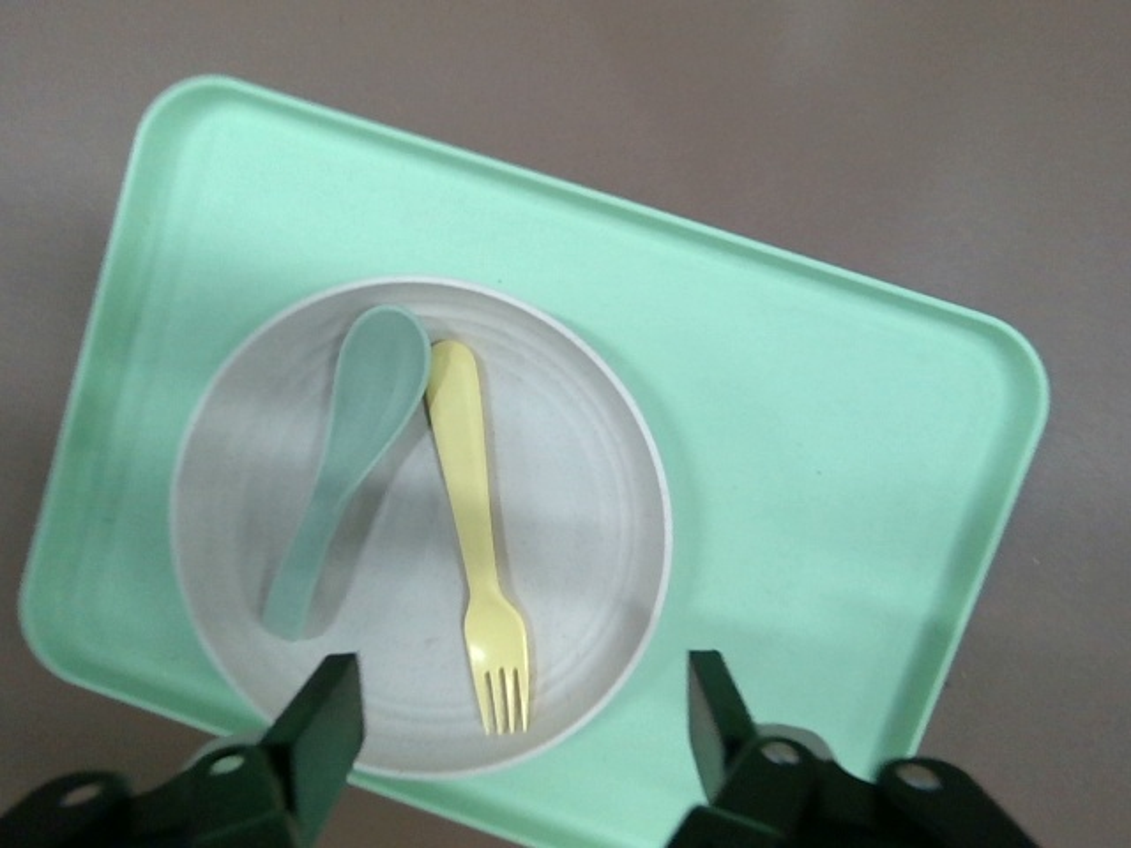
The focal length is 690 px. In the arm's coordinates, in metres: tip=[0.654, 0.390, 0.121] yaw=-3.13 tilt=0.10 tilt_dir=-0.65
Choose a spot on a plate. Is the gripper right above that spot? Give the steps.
Plate: pixel (584, 513)
Going straight down, the gripper lands at: (564, 554)
Error right in the image ~ 0.008 m
Error up in the image ~ 0.017 m
Image right, in the arm's axes = (cos(yaw), sin(yaw)) = (cos(-3.13), sin(-3.13)) = (-1.000, -0.012)
Image up, in the arm's axes = (-sin(yaw), cos(yaw)) = (0.012, -1.000)
Move = error right * image right + error up * image up = 0.008 * (-1.000, -0.012) + 0.017 * (0.012, -1.000) = (-0.008, -0.017) m
New position = tip + move = (0.654, 0.390) + (-0.008, -0.017) = (0.646, 0.373) m
Length of the move = sqrt((-0.008)**2 + (-0.017)**2) = 0.019 m
Lined up (within 0.02 m)? 0.019 < 0.02, so yes
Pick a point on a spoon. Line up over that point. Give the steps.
Spoon: pixel (382, 366)
Going straight down, the gripper lands at: (564, 554)
Error right in the image ~ -0.069 m
Error up in the image ~ 0.079 m
Image right, in the arm's axes = (cos(yaw), sin(yaw)) = (cos(-3.13), sin(-3.13)) = (-1.000, -0.012)
Image up, in the arm's axes = (-sin(yaw), cos(yaw)) = (0.012, -1.000)
Move = error right * image right + error up * image up = -0.069 * (-1.000, -0.012) + 0.079 * (0.012, -1.000) = (0.070, -0.078) m
New position = tip + move = (0.654, 0.390) + (0.070, -0.078) = (0.724, 0.312) m
Length of the move = sqrt(0.070**2 + (-0.078)**2) = 0.105 m
Lined up already (within 0.02 m)? 0.105 >= 0.02, so no
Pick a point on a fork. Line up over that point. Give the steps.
Fork: pixel (492, 622)
Going straight down, the gripper lands at: (564, 554)
Error right in the image ~ -0.030 m
Error up in the image ~ -0.027 m
Image right, in the arm's axes = (cos(yaw), sin(yaw)) = (cos(-3.13), sin(-3.13)) = (-1.000, -0.012)
Image up, in the arm's axes = (-sin(yaw), cos(yaw)) = (0.012, -1.000)
Move = error right * image right + error up * image up = -0.030 * (-1.000, -0.012) + (-0.027) * (0.012, -1.000) = (0.030, 0.027) m
New position = tip + move = (0.654, 0.390) + (0.030, 0.027) = (0.684, 0.417) m
Length of the move = sqrt(0.030**2 + 0.027**2) = 0.040 m
Lined up already (within 0.02 m)? 0.040 >= 0.02, so no
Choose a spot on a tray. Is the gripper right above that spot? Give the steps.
Tray: pixel (845, 423)
Going straight down, the gripper lands at: (564, 554)
Error right in the image ~ 0.115 m
Error up in the image ~ 0.054 m
Image right, in the arm's axes = (cos(yaw), sin(yaw)) = (cos(-3.13), sin(-3.13)) = (-1.000, -0.012)
Image up, in the arm's axes = (-sin(yaw), cos(yaw)) = (0.012, -1.000)
Move = error right * image right + error up * image up = 0.115 * (-1.000, -0.012) + 0.054 * (0.012, -1.000) = (-0.114, -0.055) m
New position = tip + move = (0.654, 0.390) + (-0.114, -0.055) = (0.540, 0.335) m
Length of the move = sqrt((-0.114)**2 + (-0.055)**2) = 0.127 m
Lined up (within 0.02 m)? 0.127 >= 0.02, so no
